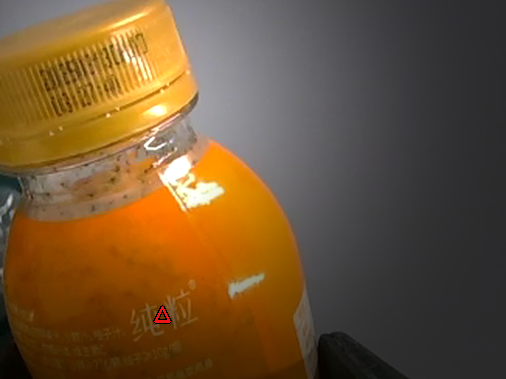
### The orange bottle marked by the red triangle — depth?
Approximately 10.0cm.

